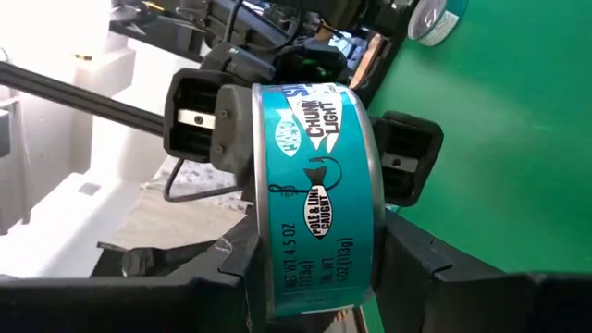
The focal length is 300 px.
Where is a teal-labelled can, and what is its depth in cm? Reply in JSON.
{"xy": [310, 200], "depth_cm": 7.9}
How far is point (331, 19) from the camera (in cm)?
51.9
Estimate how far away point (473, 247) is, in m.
0.279
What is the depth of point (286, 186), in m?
0.079
